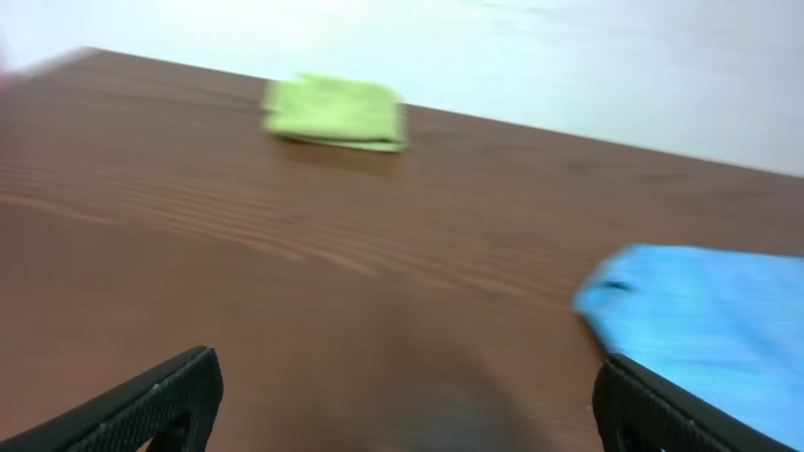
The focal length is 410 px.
Operator: how big is the lime-green cloth at 328,111 lengthwise
Robot: It comes to about 16.5 cm.
